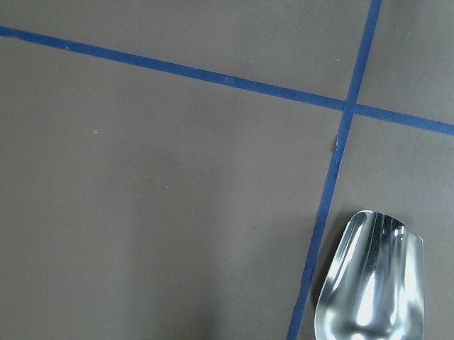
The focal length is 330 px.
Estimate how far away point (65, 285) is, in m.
0.342
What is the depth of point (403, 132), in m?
0.319
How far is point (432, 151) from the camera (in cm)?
31.8
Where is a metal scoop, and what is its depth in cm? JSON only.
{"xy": [371, 300], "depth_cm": 30.9}
